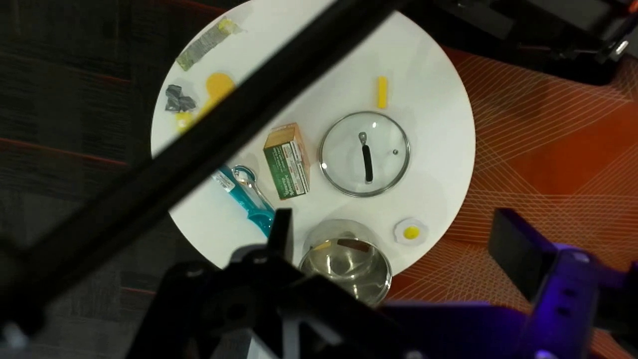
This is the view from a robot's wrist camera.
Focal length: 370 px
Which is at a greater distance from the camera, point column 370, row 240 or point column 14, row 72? point column 14, row 72
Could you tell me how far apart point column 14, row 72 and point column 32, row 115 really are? 16 cm
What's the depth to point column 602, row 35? 51 cm
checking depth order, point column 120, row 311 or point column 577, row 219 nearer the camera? point column 577, row 219
